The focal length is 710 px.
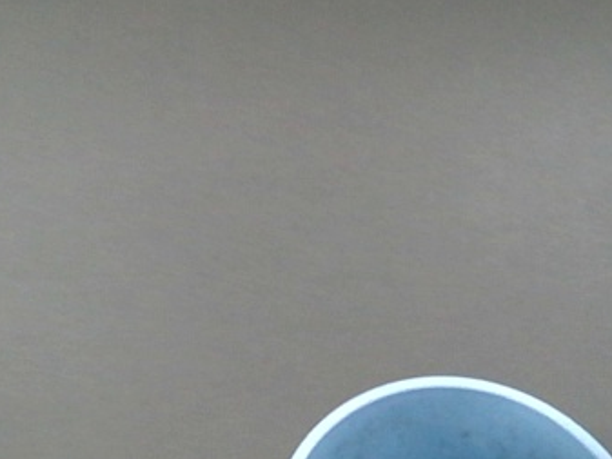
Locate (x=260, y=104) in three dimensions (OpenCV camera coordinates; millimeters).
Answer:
(-21, -58, 335)

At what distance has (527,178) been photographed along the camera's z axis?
339 mm

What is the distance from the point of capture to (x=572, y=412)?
31.3cm

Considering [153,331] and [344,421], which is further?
[153,331]

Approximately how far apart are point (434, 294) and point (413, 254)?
21 mm

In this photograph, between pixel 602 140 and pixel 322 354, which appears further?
pixel 602 140

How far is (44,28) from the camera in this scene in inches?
13.14

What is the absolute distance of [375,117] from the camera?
0.339 metres

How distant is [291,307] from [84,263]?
0.092 m

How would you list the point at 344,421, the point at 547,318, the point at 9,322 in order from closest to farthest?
the point at 344,421
the point at 9,322
the point at 547,318

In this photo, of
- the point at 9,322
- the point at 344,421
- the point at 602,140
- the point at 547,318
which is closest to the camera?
the point at 344,421

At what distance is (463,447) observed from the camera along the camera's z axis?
176mm

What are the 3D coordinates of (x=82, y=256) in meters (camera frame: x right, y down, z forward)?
(-0.097, 0.012, 0.310)

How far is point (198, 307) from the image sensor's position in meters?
0.310

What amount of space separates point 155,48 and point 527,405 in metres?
0.249

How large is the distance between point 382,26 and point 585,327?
17.5cm

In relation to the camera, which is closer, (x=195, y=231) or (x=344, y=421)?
(x=344, y=421)

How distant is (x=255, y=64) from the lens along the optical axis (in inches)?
13.36

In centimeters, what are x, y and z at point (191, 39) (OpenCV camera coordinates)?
(-5.3, -8.9, 33.9)

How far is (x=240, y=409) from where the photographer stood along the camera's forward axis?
0.301m

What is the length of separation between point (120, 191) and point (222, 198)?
0.148ft

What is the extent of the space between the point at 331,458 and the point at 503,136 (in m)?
0.223

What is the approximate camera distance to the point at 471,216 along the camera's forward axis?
33.1 cm
